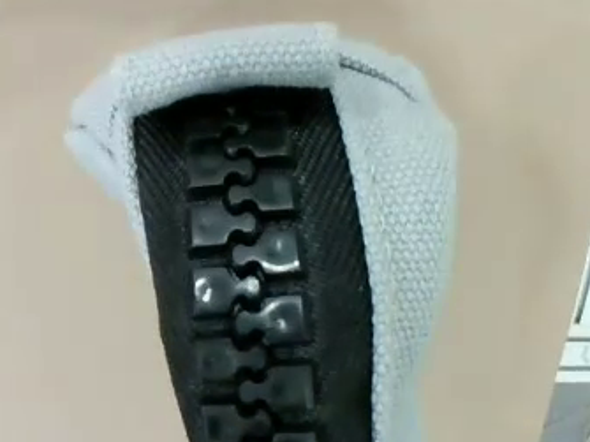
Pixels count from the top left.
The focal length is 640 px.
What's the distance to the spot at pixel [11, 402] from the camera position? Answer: 355 mm or so.
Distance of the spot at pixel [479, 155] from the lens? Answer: About 298 mm from the camera.
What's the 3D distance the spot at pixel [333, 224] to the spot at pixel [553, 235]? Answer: Somewhere around 275 mm.
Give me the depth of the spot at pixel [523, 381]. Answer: Somewhere near 346 mm.
